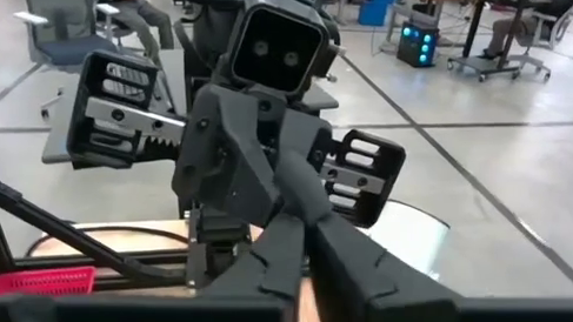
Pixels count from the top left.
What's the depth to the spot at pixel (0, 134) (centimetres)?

Its depth is about 255.6 centimetres.

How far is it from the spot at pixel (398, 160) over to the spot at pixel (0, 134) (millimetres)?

I get 3113 millimetres.

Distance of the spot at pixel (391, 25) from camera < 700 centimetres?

yes

